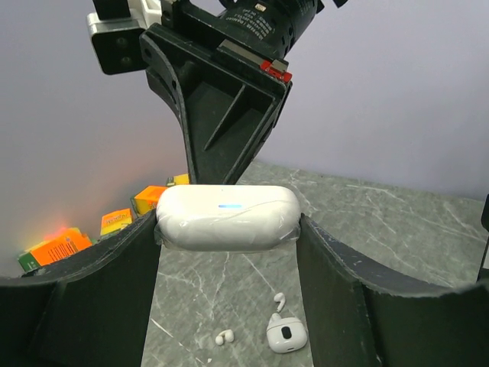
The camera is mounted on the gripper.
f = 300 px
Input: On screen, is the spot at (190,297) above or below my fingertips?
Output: below
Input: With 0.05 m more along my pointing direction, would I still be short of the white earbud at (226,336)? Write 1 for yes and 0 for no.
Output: 0
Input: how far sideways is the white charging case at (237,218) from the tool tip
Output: 0.003 m to the right
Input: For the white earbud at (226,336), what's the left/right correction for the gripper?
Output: 0.019 m to the left
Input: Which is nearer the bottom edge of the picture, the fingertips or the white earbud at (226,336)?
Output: the white earbud at (226,336)
